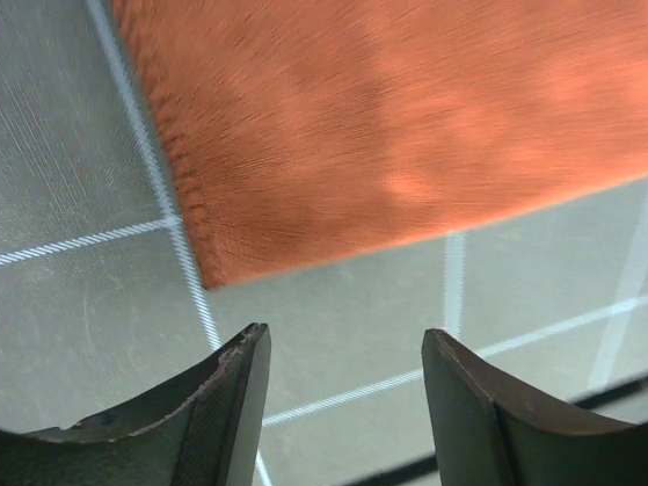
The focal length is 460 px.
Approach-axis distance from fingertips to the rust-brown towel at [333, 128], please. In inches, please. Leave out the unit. 1.9
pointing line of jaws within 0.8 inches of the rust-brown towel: no
